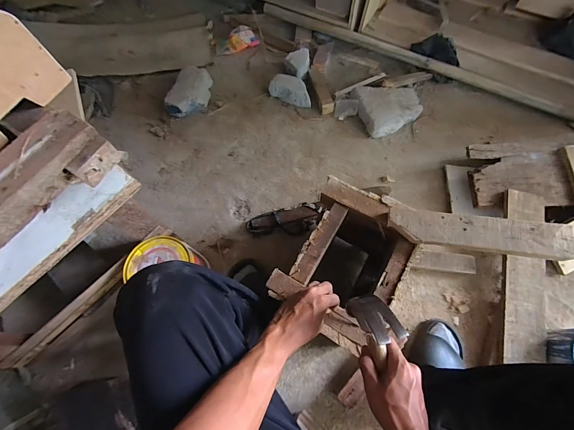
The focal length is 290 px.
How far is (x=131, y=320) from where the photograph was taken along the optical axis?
0.31 m

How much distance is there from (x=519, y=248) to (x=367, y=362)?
12.96 inches

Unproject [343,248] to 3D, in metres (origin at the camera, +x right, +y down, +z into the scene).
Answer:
(0.160, 0.094, 0.805)

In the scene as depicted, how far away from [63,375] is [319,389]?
61.6 cm

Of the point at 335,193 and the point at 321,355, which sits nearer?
the point at 335,193

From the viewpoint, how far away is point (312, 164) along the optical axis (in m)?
0.93

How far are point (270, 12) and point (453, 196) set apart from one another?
1.00 m

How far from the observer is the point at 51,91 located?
1.245 feet

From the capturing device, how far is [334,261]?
0.80 metres

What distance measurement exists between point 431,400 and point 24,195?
706 millimetres

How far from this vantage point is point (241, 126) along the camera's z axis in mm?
981

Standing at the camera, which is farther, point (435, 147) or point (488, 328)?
point (435, 147)

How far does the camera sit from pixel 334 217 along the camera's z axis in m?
0.57

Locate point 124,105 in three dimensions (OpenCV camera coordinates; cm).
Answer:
(-56.0, -37.6, 97.9)

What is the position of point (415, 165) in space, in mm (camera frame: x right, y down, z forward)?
(421, -162, 933)

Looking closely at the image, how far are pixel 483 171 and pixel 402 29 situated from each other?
2.135 feet

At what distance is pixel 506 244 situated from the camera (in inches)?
19.02

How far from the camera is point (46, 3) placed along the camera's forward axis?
3.761 feet

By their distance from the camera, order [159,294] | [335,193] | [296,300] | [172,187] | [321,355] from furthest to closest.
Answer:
[172,187]
[321,355]
[335,193]
[296,300]
[159,294]

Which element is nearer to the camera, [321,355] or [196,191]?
[321,355]

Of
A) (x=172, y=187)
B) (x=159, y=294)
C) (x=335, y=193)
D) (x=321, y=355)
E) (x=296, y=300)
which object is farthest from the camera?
(x=172, y=187)

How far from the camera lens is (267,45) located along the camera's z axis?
3.787 ft

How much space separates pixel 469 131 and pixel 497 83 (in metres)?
0.19
